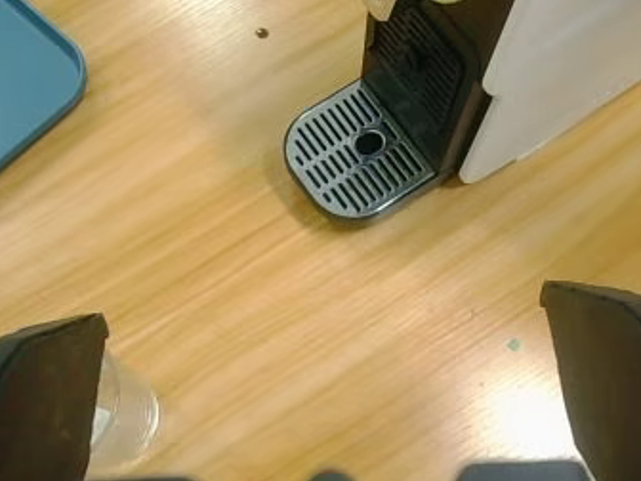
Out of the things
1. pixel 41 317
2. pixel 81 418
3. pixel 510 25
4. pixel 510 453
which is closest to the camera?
pixel 81 418

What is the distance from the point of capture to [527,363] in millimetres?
348

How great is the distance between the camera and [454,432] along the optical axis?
329 mm

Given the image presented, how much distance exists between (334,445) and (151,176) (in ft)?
0.706

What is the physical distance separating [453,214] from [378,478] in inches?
7.06

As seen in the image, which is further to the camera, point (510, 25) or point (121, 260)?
point (121, 260)

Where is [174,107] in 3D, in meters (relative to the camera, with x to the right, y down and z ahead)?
(-0.100, -0.089, 0.415)

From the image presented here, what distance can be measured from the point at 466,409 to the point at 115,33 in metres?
0.356

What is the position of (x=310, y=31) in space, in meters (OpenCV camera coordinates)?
(-0.008, -0.146, 0.443)

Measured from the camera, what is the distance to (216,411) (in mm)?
330

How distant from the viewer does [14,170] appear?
393 millimetres

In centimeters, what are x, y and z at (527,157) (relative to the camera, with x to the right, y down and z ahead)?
(14.1, -5.5, 40.7)

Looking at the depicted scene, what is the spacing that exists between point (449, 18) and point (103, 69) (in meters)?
0.251

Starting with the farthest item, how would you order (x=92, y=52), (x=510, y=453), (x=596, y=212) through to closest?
1. (x=92, y=52)
2. (x=596, y=212)
3. (x=510, y=453)

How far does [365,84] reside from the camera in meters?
0.392

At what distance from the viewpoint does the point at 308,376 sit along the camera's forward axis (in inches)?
13.41

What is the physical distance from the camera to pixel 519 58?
28.2cm

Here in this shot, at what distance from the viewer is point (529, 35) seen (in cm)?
26.9

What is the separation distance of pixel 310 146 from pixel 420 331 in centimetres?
13.7

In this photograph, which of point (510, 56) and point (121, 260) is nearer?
point (510, 56)

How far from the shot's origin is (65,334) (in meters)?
0.105

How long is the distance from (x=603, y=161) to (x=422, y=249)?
143 mm

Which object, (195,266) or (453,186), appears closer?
(195,266)
